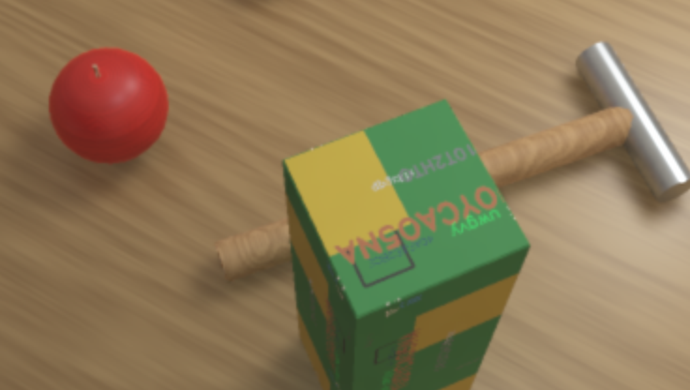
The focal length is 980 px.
distance camera to the point at (647,34) (cm): 68
more distant: the point at (291,184) or the point at (608,57): point at (608,57)
camera depth of the point at (306,300) (cm): 48
closer: the point at (291,357) or the point at (479,212): point at (479,212)
the point at (392,364) z distance from camera (cm): 44
